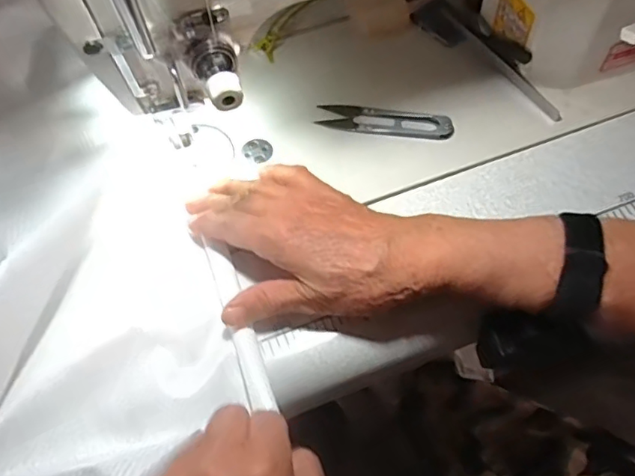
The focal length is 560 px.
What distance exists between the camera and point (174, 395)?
12.95 inches

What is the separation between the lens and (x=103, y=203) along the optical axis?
373 millimetres

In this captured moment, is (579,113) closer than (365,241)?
No

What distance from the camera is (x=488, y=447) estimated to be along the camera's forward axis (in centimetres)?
50.1

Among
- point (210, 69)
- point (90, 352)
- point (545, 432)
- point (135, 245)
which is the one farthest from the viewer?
point (545, 432)

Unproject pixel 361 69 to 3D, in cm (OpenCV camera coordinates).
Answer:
(3.5, -13.3, 44.3)

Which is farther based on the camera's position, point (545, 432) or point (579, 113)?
point (545, 432)

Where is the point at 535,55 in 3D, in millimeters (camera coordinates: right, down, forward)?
(158, -133, 400)

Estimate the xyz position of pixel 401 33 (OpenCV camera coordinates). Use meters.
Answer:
(0.068, -0.166, 0.454)

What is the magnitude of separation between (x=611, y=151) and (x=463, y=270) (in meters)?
0.18

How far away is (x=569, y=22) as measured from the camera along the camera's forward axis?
372 mm

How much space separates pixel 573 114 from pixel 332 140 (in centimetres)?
18.2

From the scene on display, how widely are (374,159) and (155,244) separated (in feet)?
0.55

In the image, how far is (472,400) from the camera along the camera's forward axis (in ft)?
1.83

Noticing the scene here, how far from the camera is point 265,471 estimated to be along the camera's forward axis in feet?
0.77

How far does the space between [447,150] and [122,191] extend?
229mm

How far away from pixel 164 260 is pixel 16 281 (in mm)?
92

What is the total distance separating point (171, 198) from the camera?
39.0cm

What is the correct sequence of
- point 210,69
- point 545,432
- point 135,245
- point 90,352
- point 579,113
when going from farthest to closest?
1. point 545,432
2. point 579,113
3. point 135,245
4. point 90,352
5. point 210,69

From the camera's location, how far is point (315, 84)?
1.436 ft

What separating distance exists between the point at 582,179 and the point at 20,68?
0.38 meters

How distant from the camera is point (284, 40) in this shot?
466mm

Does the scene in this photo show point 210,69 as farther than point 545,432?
No
